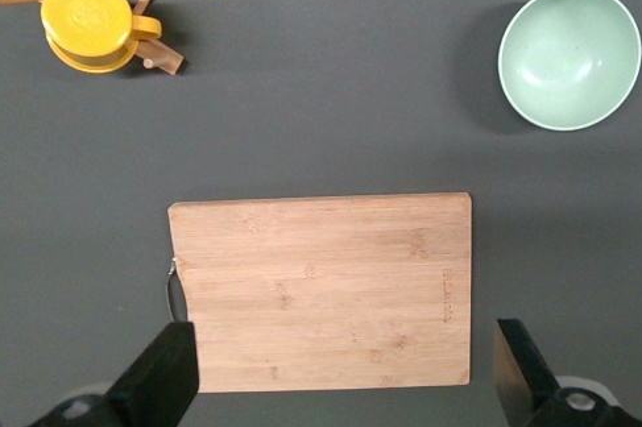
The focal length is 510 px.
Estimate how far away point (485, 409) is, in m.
0.636
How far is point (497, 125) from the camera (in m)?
0.548
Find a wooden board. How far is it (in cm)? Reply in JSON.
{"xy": [315, 293], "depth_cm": 58.2}
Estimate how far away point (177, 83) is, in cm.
53.6
